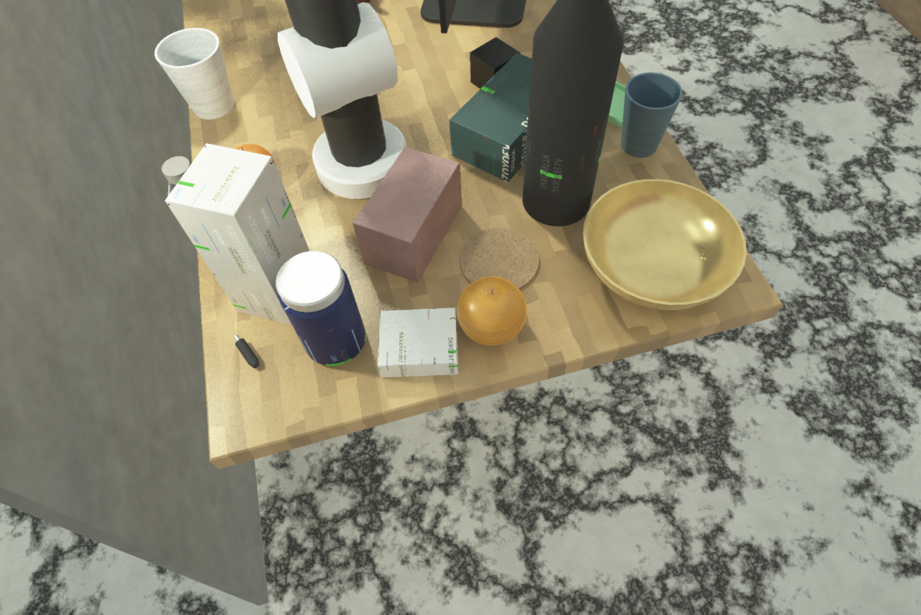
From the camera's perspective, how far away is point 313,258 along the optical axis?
61.1 centimetres

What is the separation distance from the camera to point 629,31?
211.3 centimetres

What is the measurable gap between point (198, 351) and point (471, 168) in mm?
665

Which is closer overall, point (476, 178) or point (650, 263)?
point (650, 263)

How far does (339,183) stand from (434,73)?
277 mm

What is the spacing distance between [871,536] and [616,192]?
986mm

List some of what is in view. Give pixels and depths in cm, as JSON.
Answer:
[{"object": "cup", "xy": [201, 76], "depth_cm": 84.5}, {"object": "bowl", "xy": [663, 244], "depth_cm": 75.6}]

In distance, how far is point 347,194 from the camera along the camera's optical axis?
2.654ft

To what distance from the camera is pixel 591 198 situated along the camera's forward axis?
2.542 ft

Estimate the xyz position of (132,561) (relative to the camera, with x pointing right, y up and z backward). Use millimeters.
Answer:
(-664, -514, -1256)

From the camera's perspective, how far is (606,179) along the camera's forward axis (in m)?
0.82

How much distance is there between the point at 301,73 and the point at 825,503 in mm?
1273

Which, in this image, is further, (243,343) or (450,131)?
(450,131)

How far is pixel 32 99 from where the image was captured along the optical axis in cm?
77.6

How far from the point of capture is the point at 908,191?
1.69 metres

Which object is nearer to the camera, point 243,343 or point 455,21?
point 243,343

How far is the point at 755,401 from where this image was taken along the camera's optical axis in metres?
1.39

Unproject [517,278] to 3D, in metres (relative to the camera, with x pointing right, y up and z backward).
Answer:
(0.068, 0.035, -0.737)
